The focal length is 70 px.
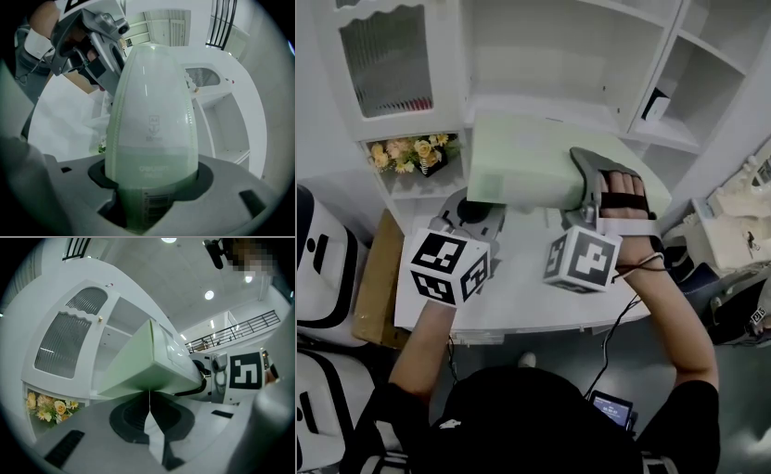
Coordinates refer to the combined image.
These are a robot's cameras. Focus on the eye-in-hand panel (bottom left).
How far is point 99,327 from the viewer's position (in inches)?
10.18

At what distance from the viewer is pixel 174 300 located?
2.913 meters

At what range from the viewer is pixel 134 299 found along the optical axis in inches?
34.15

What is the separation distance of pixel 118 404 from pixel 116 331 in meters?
0.355

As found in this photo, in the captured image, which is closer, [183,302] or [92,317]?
[92,317]

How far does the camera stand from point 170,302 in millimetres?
3048

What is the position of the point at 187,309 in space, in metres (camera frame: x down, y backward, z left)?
(-2.704, -3.265, -2.314)

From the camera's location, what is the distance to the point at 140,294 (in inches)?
42.38

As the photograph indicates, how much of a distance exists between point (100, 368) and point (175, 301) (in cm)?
430.5

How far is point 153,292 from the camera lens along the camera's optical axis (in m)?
2.597

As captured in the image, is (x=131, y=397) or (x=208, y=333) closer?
(x=131, y=397)

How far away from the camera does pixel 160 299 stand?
294.7 centimetres

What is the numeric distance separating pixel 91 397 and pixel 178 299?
4449 mm

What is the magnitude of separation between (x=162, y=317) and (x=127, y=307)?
3.535 feet

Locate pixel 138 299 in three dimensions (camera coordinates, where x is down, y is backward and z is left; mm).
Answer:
(-910, -939, 152)

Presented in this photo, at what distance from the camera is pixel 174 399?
0.058 meters

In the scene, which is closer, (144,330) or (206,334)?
(144,330)

